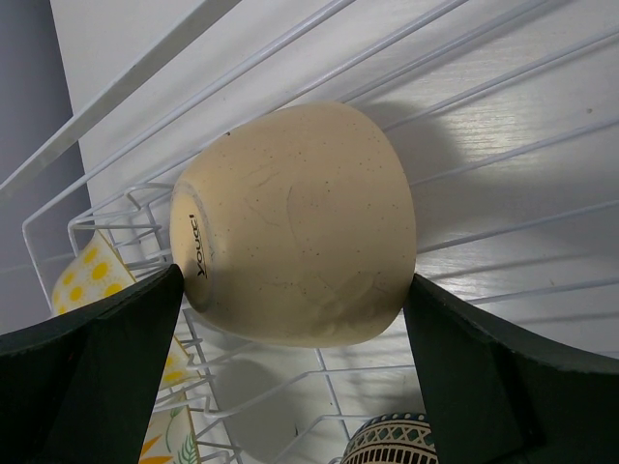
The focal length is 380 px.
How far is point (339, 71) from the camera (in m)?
0.204
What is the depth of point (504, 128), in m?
0.171
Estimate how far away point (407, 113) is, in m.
0.191
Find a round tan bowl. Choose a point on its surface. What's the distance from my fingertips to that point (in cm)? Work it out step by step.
Where the fingertips would meet: at (293, 279), depth ≈ 14.9 cm
Round tan bowl: at (293, 224), depth ≈ 11.5 cm
Ahead = object depth − fingertip depth = 11.5 − 14.9 = -3.4 cm
Right of the fingertips ≈ 0.1 cm
Down from the fingertips ≈ -2.1 cm
Total distance = √(ahead² + right² + down²) = √((-3.4)² + 0.1² + (-2.1)²) = 4.0 cm
